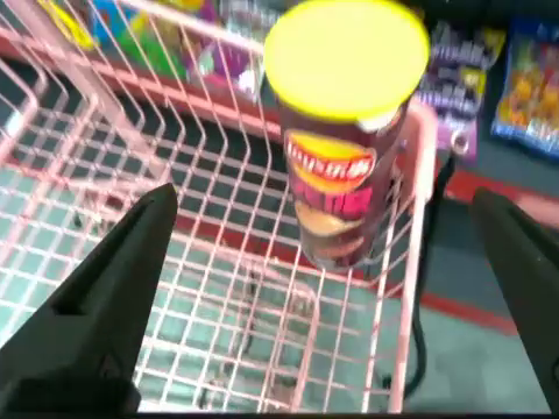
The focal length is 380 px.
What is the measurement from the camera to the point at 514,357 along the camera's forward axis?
865 millimetres

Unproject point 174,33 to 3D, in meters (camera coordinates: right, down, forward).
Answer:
(-0.148, -0.248, 0.544)

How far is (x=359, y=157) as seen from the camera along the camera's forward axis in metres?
0.183

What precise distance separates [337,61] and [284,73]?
0.079ft

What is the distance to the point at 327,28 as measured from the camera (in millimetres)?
175

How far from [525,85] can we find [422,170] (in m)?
0.400

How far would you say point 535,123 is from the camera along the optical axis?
499 millimetres

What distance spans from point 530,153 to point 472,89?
0.122m

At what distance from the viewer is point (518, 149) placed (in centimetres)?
51.2

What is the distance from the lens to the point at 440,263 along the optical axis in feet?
2.826

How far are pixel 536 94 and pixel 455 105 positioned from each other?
11.5cm

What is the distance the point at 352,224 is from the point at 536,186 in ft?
1.287

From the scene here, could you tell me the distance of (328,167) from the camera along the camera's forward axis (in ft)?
0.627

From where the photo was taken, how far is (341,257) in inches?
11.80

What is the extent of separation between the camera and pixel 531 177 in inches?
19.68

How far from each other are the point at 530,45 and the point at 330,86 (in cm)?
56.4

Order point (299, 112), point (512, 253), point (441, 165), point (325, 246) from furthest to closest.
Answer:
point (441, 165) → point (325, 246) → point (299, 112) → point (512, 253)

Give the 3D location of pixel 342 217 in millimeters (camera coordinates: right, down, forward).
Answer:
(41, 5, 239)

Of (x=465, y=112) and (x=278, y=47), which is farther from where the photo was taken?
(x=465, y=112)

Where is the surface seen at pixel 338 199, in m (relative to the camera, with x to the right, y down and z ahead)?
(0.034, -0.005, 0.218)

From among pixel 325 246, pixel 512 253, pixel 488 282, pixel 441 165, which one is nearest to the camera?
pixel 512 253

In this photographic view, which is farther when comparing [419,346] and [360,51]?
[419,346]

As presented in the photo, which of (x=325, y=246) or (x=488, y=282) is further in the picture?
(x=488, y=282)
